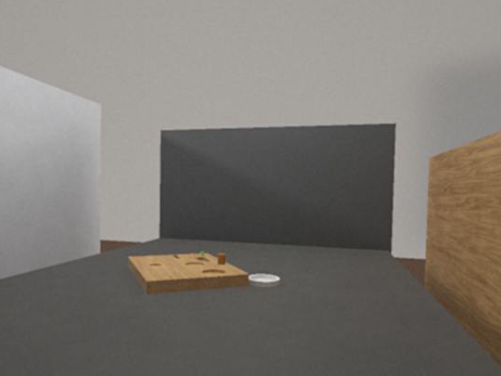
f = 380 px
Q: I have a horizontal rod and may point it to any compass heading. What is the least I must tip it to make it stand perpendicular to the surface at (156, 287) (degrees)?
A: Approximately 0 degrees
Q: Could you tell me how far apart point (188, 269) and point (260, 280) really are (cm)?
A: Approximately 12.4 centimetres
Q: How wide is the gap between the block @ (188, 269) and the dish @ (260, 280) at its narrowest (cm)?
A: Approximately 0.6 centimetres
